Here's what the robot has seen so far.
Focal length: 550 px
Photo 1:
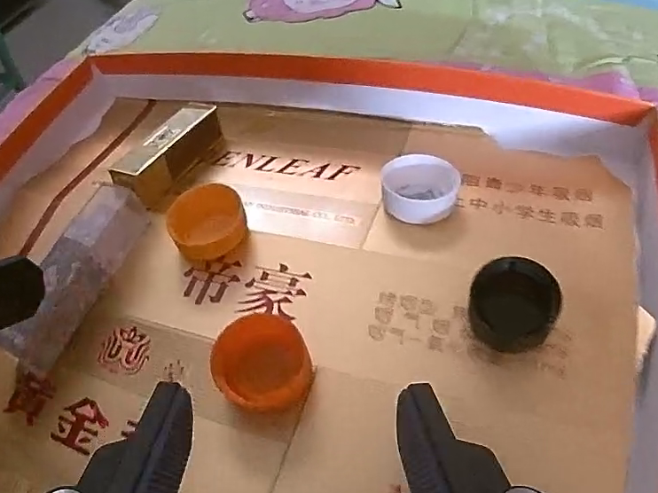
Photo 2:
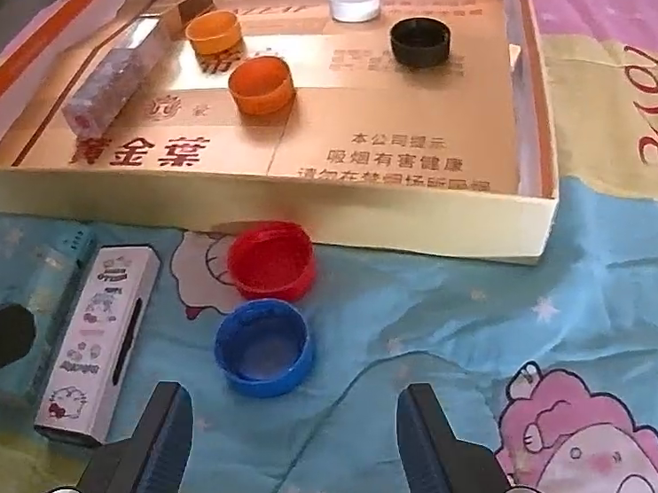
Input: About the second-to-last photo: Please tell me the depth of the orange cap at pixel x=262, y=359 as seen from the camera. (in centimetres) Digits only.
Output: 17.2
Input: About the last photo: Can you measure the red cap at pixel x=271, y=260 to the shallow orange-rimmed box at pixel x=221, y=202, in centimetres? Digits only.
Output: 2.8
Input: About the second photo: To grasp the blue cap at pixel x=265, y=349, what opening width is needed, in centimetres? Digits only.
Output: 3.1
